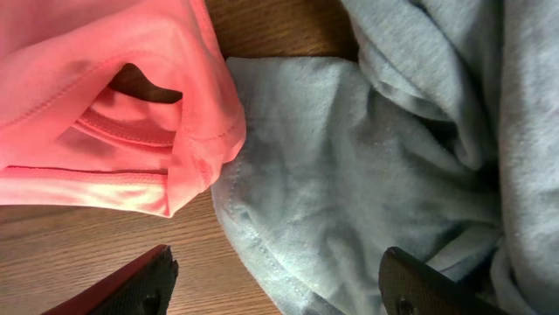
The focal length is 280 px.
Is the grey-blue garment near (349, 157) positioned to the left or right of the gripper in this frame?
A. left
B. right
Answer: B
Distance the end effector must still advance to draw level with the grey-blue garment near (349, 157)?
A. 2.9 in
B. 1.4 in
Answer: B
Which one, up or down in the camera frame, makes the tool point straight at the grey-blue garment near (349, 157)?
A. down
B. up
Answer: B
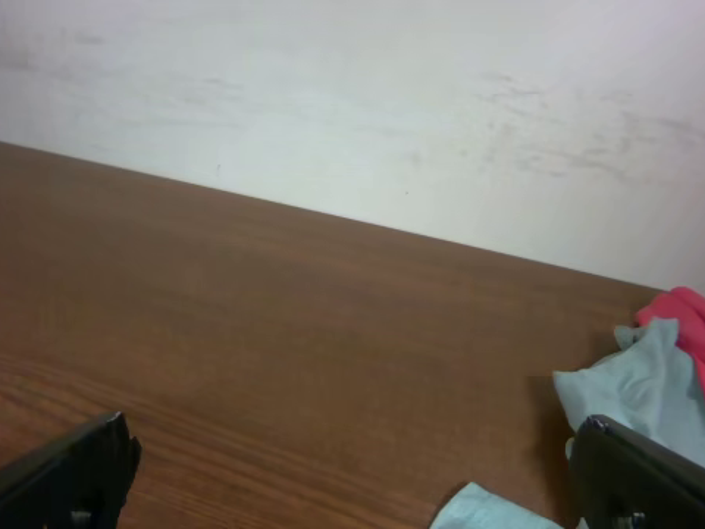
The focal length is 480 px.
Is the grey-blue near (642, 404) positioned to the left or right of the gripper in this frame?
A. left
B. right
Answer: B
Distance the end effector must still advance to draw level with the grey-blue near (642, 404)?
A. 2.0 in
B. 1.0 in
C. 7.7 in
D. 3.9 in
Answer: C
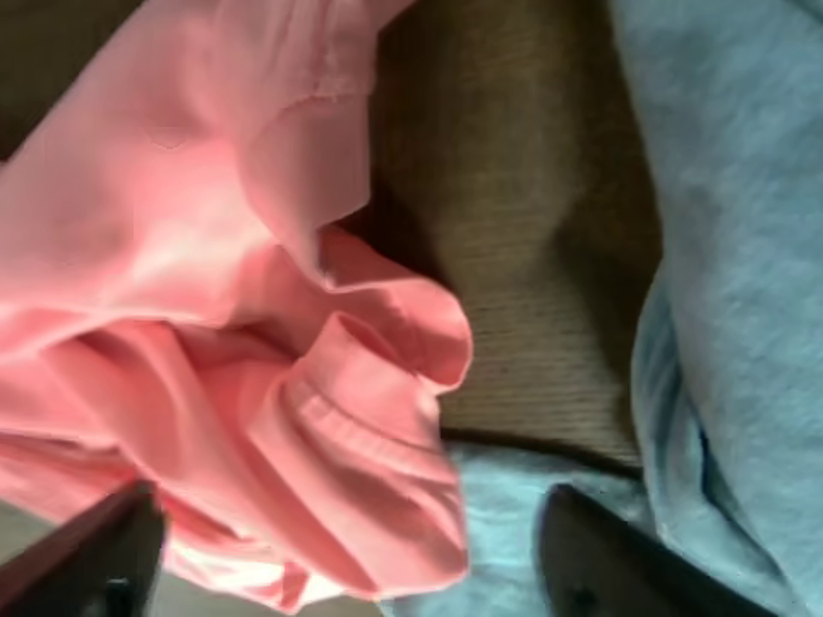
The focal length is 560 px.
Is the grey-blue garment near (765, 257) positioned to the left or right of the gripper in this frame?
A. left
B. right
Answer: B
